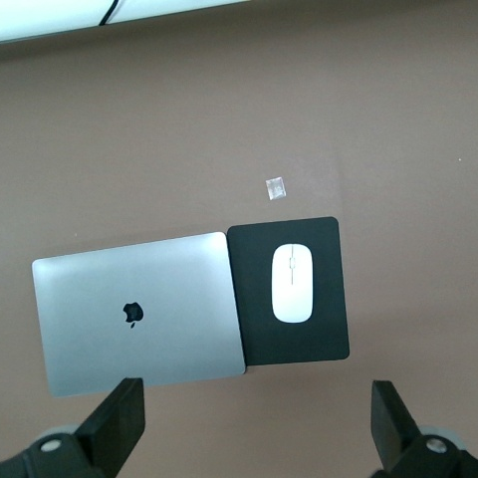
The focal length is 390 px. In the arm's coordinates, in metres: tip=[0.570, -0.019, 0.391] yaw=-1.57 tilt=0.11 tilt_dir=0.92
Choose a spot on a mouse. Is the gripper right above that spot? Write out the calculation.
Mouse: pixel (292, 269)
Going straight down, the gripper lands at: (300, 280)
Error right in the image ≈ -0.011 m
Error up in the image ≈ 0.015 m
Image right, in the arm's axes = (cos(yaw), sin(yaw)) = (cos(-1.57), sin(-1.57)) = (0.001, -1.000)
Image up, in the arm's axes = (-sin(yaw), cos(yaw)) = (1.000, 0.001)
Move = error right × image right + error up × image up = -0.011 × (0.001, -1.000) + 0.015 × (1.000, 0.001) = (0.015, 0.011) m
New position = tip + move = (0.570, -0.019) + (0.015, 0.011) = (0.585, -0.008) m
Distance to move = √(0.015² + 0.011²) = 0.019 m
Lined up (within 0.02 m)? 0.019 < 0.02, so yes
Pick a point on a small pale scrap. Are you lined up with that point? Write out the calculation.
Small pale scrap: pixel (274, 184)
Going straight down, the gripper lands at: (300, 280)
Error right in the image ≈ -0.034 m
Error up in the image ≈ 0.138 m
Image right, in the arm's axes = (cos(yaw), sin(yaw)) = (cos(-1.57), sin(-1.57)) = (0.001, -1.000)
Image up, in the arm's axes = (-sin(yaw), cos(yaw)) = (1.000, 0.001)
Move = error right × image right + error up × image up = -0.034 × (0.001, -1.000) + 0.138 × (1.000, 0.001) = (0.138, 0.034) m
New position = tip + move = (0.570, -0.019) + (0.138, 0.034) = (0.708, 0.015) m
Distance to move = √(0.138² + 0.034²) = 0.142 m
Lined up (within 0.02 m)? 0.142 ≥ 0.02, so no
